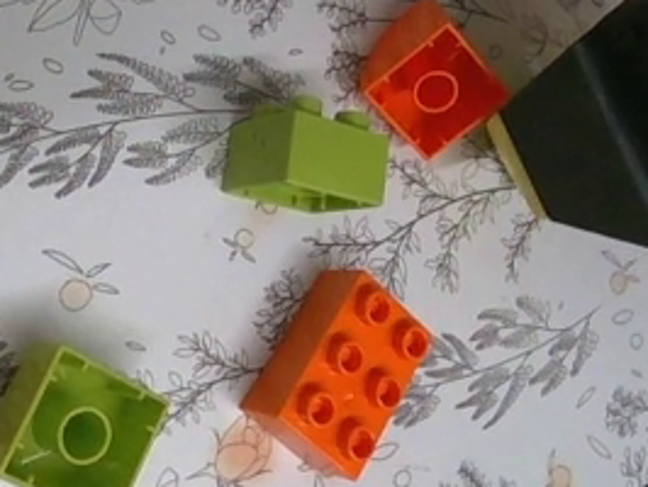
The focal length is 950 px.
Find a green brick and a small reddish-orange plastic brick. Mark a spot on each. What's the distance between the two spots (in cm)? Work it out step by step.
Green brick: at (74, 427), depth ≈ 21.9 cm
Small reddish-orange plastic brick: at (334, 378), depth ≈ 25.2 cm
Gap in the image plane ≈ 6.5 cm
Depth gap = 25.2 - 21.9 = 3.3 cm
Distance = √(gap in the image plane² + depth gap²) = √(6.5² + 3.3²) = 7.3 cm
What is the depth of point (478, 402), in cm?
30.1
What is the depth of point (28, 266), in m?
0.23
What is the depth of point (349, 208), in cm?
25.6
